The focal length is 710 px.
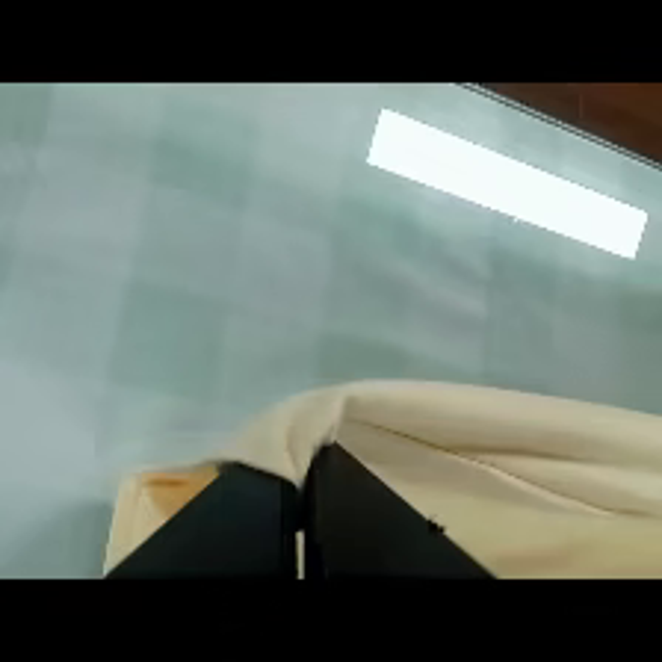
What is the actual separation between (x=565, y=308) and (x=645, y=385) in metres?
0.06

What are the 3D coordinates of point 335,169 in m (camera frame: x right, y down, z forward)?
(0.011, -0.073, 0.299)

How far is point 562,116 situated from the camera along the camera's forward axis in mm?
355

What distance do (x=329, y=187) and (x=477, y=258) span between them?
0.246 ft

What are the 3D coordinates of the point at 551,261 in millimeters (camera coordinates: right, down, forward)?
(114, -38, 334)

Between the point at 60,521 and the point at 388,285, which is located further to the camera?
the point at 388,285

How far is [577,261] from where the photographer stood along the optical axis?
341 mm

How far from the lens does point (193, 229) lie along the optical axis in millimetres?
267

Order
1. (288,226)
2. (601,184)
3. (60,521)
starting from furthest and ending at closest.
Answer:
(601,184), (288,226), (60,521)

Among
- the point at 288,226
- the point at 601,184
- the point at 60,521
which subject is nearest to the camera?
the point at 60,521

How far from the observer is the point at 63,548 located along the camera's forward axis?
0.749 ft

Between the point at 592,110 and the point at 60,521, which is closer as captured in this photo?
the point at 60,521

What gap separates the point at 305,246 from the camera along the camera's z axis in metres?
0.28

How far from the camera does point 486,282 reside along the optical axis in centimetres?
31.7

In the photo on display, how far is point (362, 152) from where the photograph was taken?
12.04 inches

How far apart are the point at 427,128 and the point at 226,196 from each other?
10.5 centimetres

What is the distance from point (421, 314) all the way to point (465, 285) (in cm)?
2.8

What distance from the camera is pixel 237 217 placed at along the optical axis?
0.904 feet

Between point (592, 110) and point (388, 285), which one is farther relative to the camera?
point (592, 110)

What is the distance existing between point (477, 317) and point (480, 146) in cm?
8.4

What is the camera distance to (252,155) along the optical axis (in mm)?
285

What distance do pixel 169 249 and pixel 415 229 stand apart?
0.356ft

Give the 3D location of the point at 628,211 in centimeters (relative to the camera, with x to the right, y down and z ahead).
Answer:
(16.3, -6.7, 36.2)
